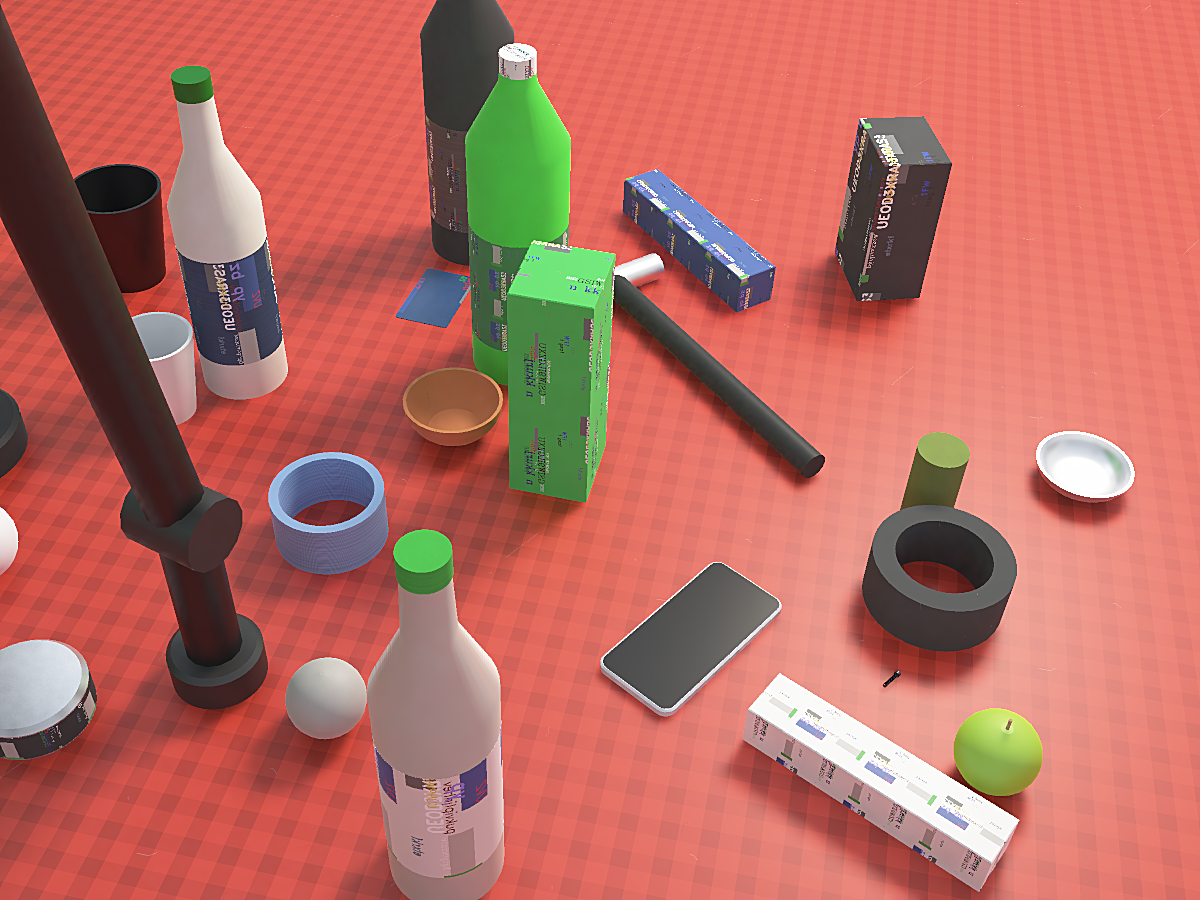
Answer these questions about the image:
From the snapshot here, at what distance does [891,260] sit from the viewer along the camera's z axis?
133.7 centimetres

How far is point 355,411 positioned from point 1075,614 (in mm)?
638

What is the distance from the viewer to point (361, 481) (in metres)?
1.11

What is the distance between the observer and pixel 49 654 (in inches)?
38.10

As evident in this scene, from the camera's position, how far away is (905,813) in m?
0.90

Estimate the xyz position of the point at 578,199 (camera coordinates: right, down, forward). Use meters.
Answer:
(-0.024, -0.275, 1.486)

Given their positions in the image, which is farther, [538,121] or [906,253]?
[906,253]

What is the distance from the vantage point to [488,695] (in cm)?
76.1

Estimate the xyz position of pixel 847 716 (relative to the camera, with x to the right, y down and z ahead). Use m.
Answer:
(0.174, 0.187, 0.950)

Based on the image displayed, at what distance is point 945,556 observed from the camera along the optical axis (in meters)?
1.10

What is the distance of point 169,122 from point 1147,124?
3.847 ft

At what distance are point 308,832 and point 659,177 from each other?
0.81m

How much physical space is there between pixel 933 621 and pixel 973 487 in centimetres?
19.7

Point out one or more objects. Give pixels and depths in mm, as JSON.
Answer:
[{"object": "cylinder", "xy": [936, 471], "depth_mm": 1089}]

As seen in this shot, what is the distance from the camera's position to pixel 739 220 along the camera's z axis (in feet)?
4.81

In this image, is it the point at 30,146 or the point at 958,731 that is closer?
the point at 30,146

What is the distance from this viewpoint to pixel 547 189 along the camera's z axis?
1117mm

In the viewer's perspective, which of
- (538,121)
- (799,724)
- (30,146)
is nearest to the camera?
(30,146)
